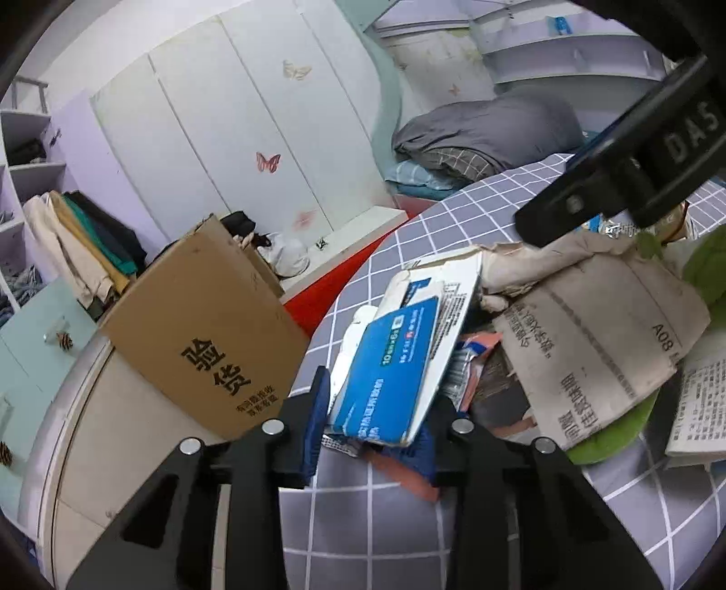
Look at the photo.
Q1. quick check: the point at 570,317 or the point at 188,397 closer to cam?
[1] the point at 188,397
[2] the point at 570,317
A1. [2]

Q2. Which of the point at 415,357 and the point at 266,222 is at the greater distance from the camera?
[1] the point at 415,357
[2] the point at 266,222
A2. [2]

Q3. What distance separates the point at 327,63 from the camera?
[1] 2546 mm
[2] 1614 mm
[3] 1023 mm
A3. [3]

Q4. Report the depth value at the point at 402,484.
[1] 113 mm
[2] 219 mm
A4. [1]

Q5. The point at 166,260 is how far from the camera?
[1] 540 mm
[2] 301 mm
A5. [1]

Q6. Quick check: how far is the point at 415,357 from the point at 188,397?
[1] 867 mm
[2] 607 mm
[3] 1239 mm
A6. [1]

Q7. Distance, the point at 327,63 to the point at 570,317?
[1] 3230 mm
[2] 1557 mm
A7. [2]

